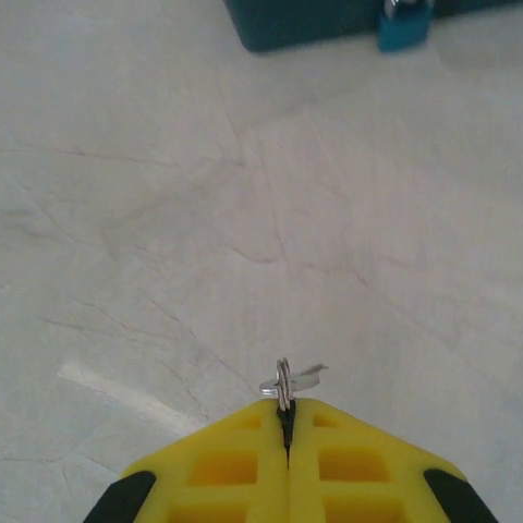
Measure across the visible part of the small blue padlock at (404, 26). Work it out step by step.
Actual size ~ 2.5 cm
Edge pixels: (378, 26), (429, 26)
Size in the image = 429 - 378 = 51 px
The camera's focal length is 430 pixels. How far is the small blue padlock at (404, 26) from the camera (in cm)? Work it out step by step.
Depth = focal length * actual size / size in the image = 430 * 2.5 / 51 = 21.1 cm
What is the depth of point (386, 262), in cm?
21.9
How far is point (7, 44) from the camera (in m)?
0.256
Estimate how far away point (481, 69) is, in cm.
21.4
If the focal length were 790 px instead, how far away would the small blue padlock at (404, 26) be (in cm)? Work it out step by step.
Depth = focal length * actual size / size in the image = 790 * 2.5 / 51 = 38.7 cm
